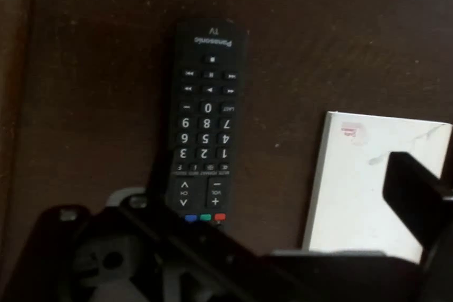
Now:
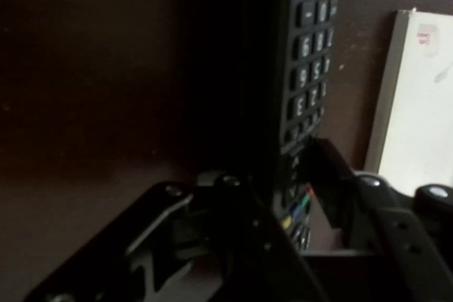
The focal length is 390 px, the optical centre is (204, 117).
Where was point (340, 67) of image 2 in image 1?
[276, 145]
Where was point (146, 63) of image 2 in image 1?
[134, 132]
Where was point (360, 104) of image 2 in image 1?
[297, 173]
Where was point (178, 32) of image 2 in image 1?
[153, 117]
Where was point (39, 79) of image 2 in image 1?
[79, 135]
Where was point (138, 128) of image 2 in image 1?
[128, 165]
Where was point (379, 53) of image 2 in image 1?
[312, 139]
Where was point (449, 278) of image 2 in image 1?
on the gripper
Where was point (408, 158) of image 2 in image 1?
[347, 221]
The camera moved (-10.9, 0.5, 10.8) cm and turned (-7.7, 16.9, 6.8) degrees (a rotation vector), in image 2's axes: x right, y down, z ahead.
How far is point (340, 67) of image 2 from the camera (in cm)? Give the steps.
Match in image 1: (276, 145)
Lens distortion: small
With the camera's turn undone = (276, 145) rotated by (7.7, -16.9, -6.8) degrees = (160, 90)
Shift in x = 160 - 340 = -180 px
Pixels from centre = 160 - 204 = -44 px
Depth = (focal length * move right - pixels from centre * move ahead) / shift = (390 * (-10.9) - (-44) * 10.8) / (-180) = (-4251 - (-475.2)) / (-180) = -3775.8 / (-180) = 21.0 cm
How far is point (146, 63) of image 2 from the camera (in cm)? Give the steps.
Match in image 1: (134, 132)
Lens distortion: small
With the camera's turn undone = (134, 132) rotated by (7.7, -16.9, -6.8) degrees = (4, 94)
Shift in x = 4 - 146 = -142 px
Pixels from centre = 4 - 204 = -200 px
Depth = (focal length * move right - pixels from centre * move ahead) / shift = (390 * (-10.9) - (-200) * 10.8) / (-142) = (-4251 - (-2160)) / (-142) = -2091 / (-142) = 14.7 cm
